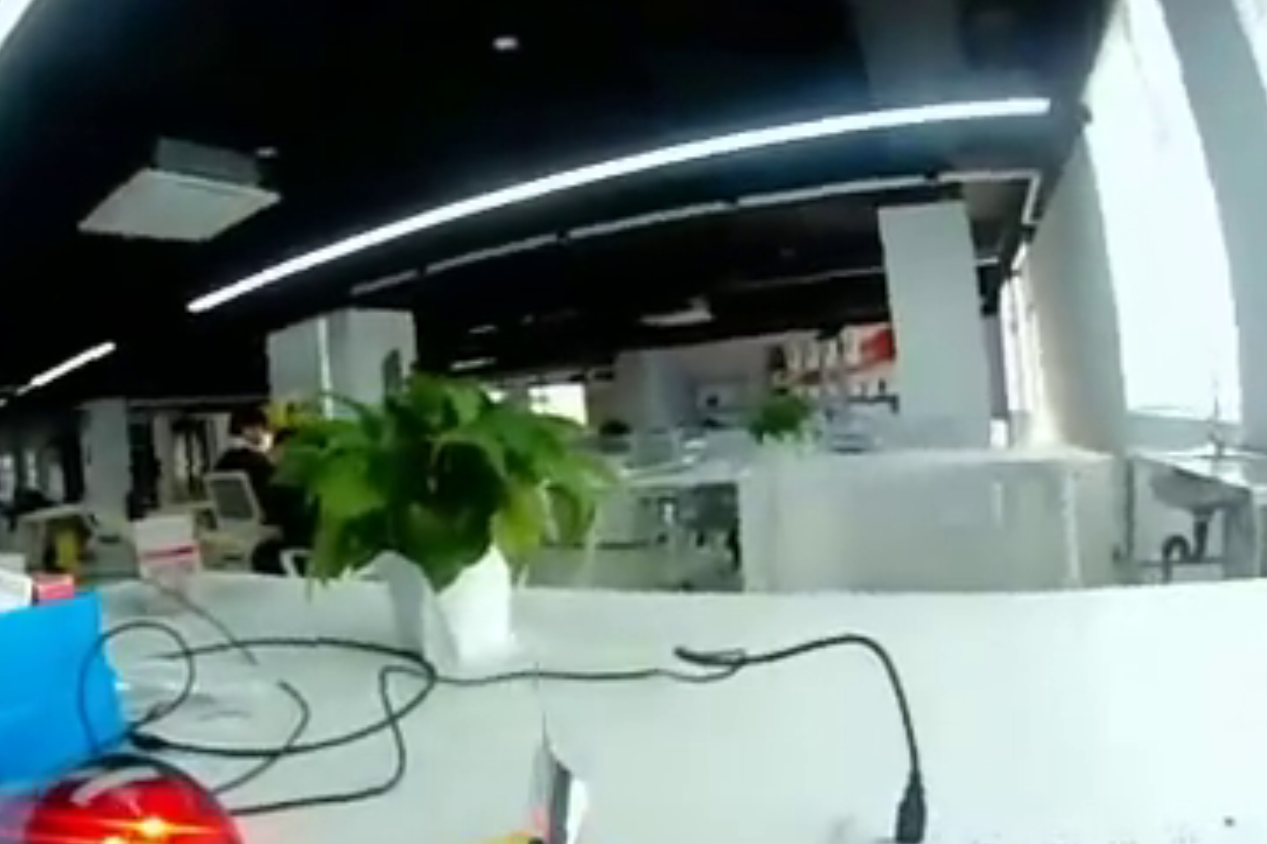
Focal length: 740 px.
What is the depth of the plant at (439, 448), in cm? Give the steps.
Physical span: about 20.4 cm
Opposite edges: (416, 373), (474, 560)
Apparent span = sqrt((474 - 416)^2 + (560 - 373)^2) = 196 px
Depth = focal length * physical span / apparent span = 740 * 20.4 / 196 = 77.0 cm
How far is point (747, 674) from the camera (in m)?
0.665
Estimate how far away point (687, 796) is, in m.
0.449
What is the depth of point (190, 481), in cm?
486.1
